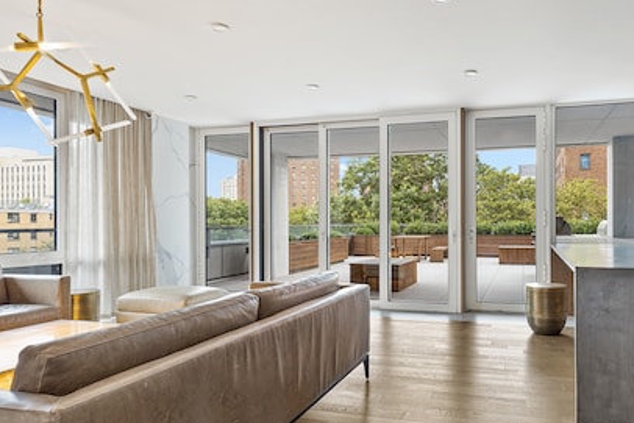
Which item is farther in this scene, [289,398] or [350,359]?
[350,359]

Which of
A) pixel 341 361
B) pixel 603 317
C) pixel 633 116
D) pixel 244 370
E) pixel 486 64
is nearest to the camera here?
pixel 244 370

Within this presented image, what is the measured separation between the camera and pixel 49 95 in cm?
556

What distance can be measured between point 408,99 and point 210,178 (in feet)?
11.3

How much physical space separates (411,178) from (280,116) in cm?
193

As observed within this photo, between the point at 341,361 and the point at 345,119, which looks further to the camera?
the point at 345,119

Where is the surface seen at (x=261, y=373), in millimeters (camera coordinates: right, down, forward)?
(-231, 715, 2107)

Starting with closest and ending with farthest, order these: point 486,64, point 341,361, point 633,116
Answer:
point 341,361, point 486,64, point 633,116

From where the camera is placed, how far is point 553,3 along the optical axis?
2.80 meters

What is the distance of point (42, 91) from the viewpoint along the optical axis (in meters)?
5.48

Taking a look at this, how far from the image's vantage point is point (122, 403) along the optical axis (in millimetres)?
1455

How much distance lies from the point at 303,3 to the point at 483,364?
2.86 m

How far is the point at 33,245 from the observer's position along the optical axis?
5399 millimetres

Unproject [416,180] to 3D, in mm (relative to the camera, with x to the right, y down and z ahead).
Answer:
(1273, -392, 5867)

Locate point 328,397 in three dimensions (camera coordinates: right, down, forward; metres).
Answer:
(0.09, 1.19, 2.99)

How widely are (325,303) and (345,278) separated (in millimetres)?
3638

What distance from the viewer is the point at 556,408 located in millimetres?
2609

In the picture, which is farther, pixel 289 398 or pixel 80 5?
pixel 80 5

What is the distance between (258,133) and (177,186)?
4.55 feet

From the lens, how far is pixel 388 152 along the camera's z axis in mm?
5964

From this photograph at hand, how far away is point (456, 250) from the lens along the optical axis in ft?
18.2

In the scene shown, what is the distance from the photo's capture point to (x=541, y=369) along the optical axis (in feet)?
10.8

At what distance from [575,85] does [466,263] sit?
92.8 inches
